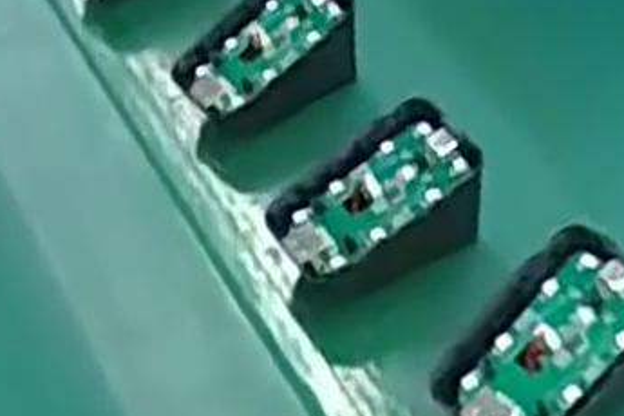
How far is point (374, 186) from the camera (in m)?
0.46
